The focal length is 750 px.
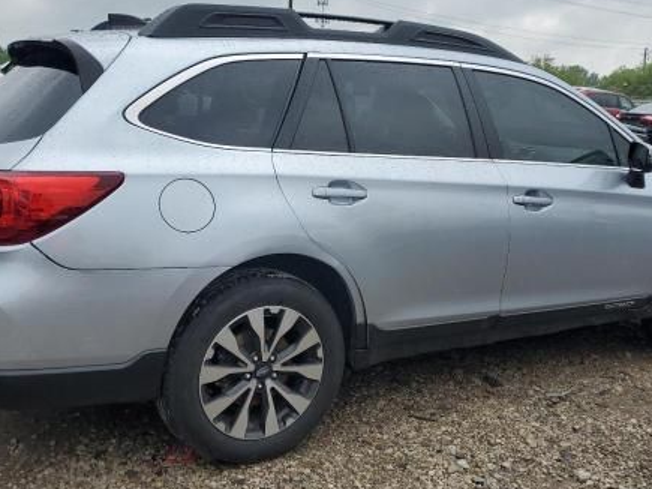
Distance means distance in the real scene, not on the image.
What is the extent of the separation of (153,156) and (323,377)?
3.55 ft

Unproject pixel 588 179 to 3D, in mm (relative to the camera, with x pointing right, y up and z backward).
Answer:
(1307, 326, -3718)

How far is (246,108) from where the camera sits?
286cm

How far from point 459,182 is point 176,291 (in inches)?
53.1

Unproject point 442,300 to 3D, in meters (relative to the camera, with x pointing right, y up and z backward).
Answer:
(0.51, -0.24, -3.27)

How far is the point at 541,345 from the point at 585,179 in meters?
1.14

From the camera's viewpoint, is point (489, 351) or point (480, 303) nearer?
point (480, 303)

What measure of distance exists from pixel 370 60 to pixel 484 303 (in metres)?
1.21

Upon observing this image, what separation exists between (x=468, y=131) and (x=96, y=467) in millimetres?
2112

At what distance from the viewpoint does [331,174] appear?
2.91 metres

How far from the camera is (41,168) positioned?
243 cm

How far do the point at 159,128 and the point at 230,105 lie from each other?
0.31m

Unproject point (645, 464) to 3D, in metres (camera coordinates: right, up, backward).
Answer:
(1.31, -0.90, -3.09)

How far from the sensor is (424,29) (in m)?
3.45

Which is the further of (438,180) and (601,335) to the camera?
(601,335)

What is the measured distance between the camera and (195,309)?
2702mm

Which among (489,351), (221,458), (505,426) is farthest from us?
(489,351)

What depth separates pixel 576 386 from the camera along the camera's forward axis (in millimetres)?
3837

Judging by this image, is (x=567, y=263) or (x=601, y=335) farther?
(x=601, y=335)

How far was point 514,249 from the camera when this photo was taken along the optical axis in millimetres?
3421

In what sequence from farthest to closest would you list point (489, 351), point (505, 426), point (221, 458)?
point (489, 351)
point (505, 426)
point (221, 458)

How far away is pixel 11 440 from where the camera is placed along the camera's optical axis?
3.06 meters

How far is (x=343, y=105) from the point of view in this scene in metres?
3.08
